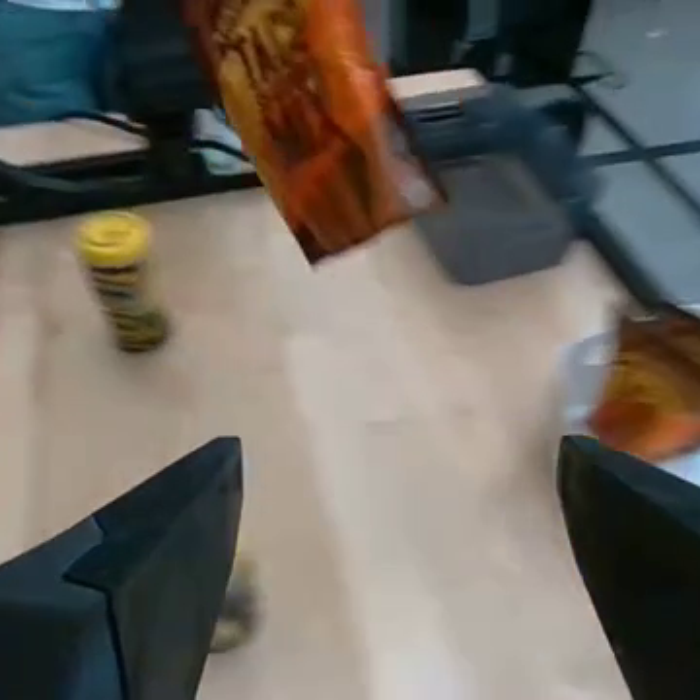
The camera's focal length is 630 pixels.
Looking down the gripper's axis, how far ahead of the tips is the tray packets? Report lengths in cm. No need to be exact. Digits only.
23
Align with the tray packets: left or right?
right
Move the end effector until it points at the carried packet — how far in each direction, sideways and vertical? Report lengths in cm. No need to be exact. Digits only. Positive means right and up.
(-2, 6)
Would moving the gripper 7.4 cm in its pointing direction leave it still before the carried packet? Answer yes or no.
yes
